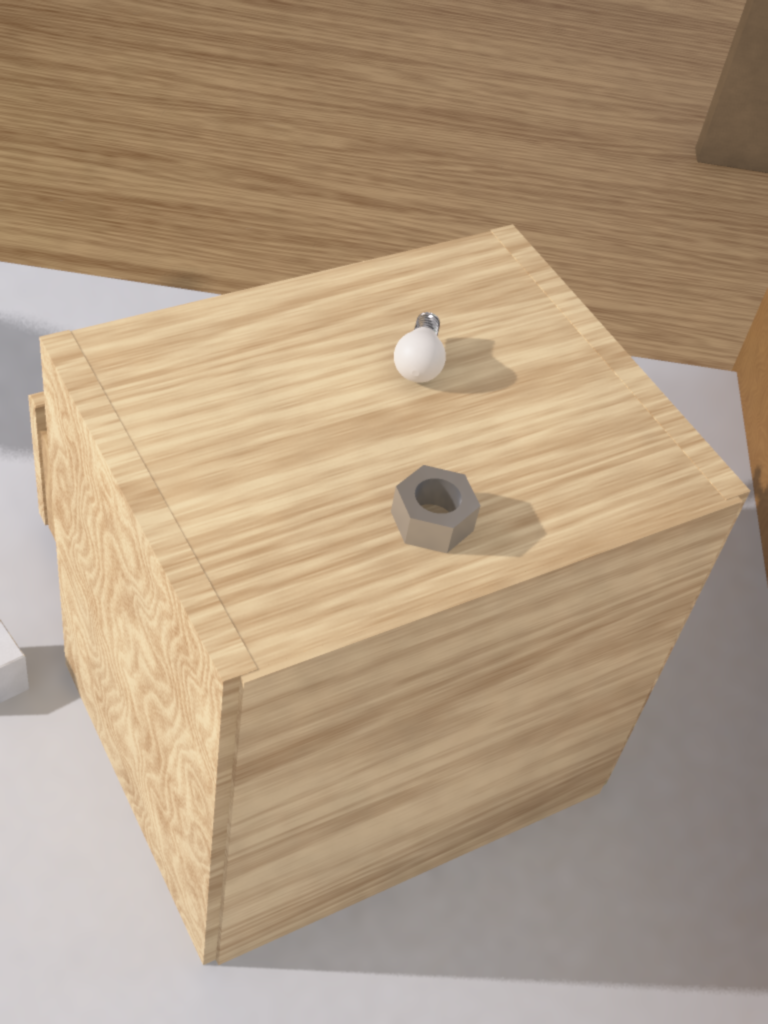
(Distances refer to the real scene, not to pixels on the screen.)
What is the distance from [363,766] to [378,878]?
0.461 ft

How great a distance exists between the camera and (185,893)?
70.8 cm

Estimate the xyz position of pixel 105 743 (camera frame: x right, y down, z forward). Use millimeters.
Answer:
(-162, 135, 790)

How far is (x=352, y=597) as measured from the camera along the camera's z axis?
0.558 metres

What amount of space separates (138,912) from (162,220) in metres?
1.795

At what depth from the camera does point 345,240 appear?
94.04 inches

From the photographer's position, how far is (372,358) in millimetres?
656

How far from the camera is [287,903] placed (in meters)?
0.707

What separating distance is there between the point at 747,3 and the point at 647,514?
7.080 ft

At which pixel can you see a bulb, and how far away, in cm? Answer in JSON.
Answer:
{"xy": [421, 350], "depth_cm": 63.1}

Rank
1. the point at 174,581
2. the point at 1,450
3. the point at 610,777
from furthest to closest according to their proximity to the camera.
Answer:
the point at 1,450 > the point at 610,777 > the point at 174,581

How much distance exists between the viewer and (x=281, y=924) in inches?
28.52

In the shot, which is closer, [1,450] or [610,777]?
[610,777]

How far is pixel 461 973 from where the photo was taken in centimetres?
73.7

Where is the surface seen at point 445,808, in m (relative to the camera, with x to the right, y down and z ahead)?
(0.033, 0.157, 0.719)

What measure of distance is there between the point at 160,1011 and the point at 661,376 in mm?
627

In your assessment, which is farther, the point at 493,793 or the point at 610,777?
the point at 610,777

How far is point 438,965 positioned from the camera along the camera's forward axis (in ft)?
2.422
